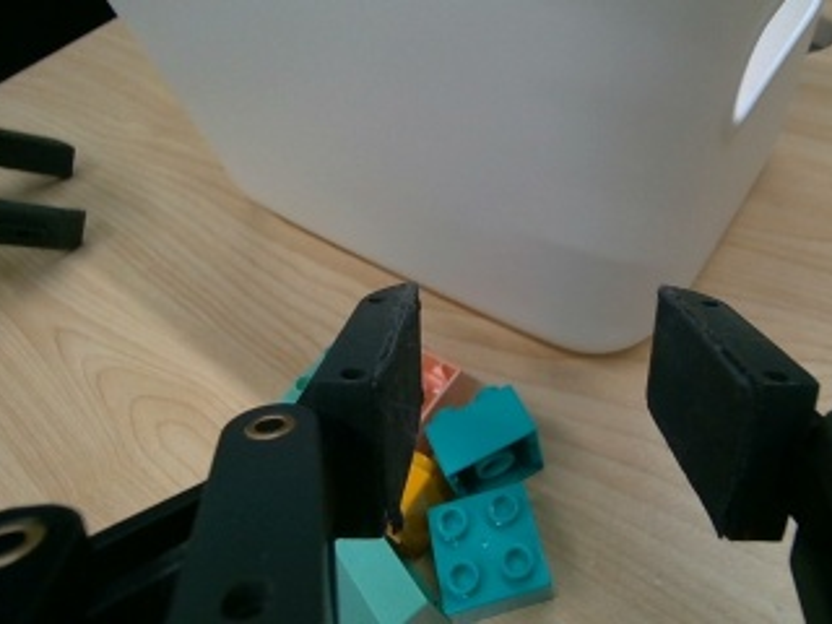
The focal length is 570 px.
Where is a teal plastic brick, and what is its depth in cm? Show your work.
Location: (482, 435)
Edge pixels: (440, 465), (530, 420)
Size in pixels = √((530 - 440)² + (465 - 420)²) = 101 px
True size ≈ 3.1 cm
Distance from the camera = focal length × true size / size in pixels = 570 × 3.1 / 101 = 17.5 cm
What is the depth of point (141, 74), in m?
0.440
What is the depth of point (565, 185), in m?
0.146
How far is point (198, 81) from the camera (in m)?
0.221
